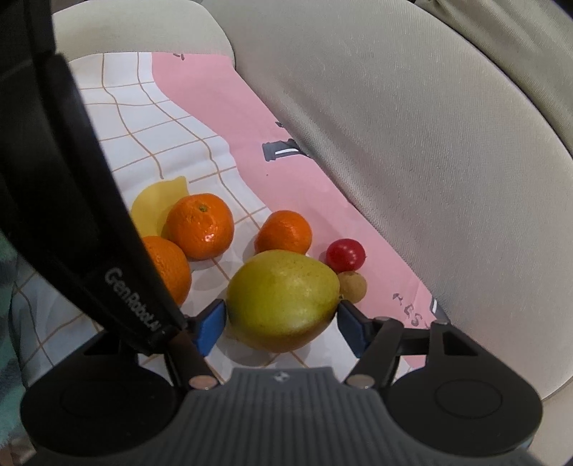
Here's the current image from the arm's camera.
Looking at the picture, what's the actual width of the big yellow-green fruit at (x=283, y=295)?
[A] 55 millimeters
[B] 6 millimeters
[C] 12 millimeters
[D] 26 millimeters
[A]

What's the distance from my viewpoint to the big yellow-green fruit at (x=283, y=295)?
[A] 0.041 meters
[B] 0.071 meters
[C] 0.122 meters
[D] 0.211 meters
[C]

